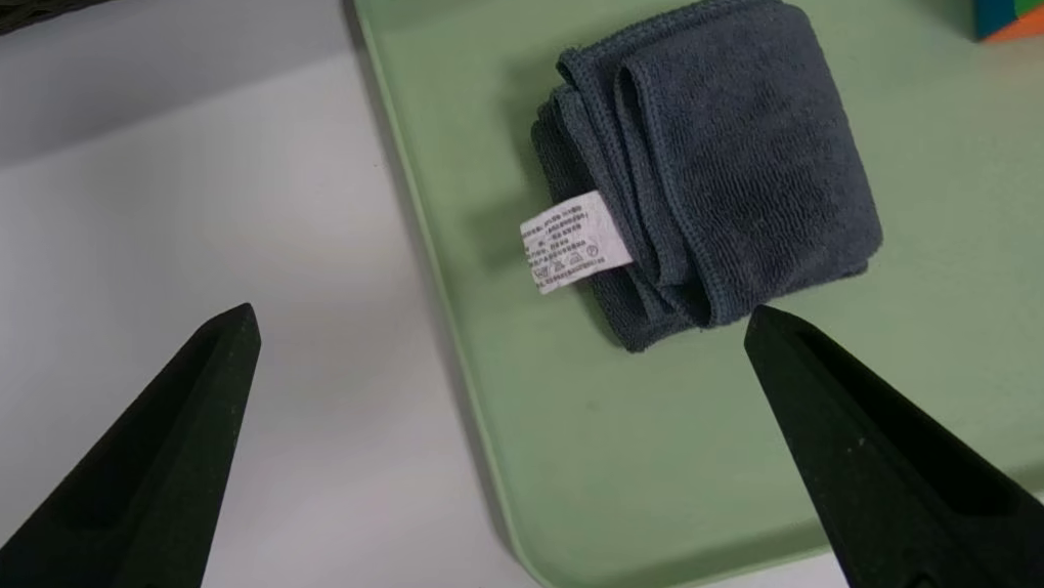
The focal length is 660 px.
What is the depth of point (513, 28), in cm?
24.4
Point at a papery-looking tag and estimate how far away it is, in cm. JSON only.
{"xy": [574, 242], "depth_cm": 21.3}
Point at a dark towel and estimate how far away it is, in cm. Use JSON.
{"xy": [721, 167], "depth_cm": 20.4}
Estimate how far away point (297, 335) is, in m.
0.256
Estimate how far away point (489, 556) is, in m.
0.253
